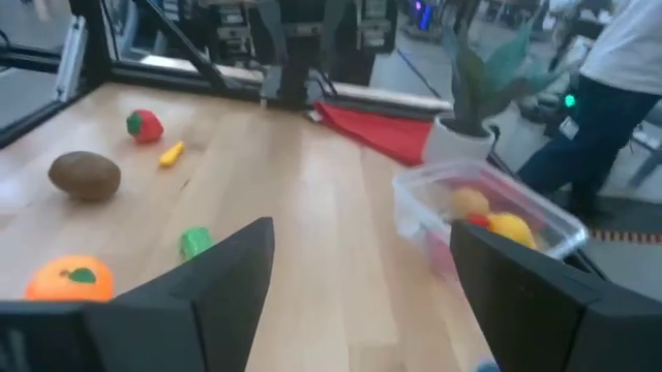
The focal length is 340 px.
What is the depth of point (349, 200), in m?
0.457
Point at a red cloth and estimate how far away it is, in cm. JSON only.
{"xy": [396, 135], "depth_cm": 62.9}
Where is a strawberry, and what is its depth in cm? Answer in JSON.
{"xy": [143, 124], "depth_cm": 46.3}
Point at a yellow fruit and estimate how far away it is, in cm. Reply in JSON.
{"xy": [509, 225], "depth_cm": 40.3}
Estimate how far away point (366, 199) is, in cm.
46.6
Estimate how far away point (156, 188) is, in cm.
40.8
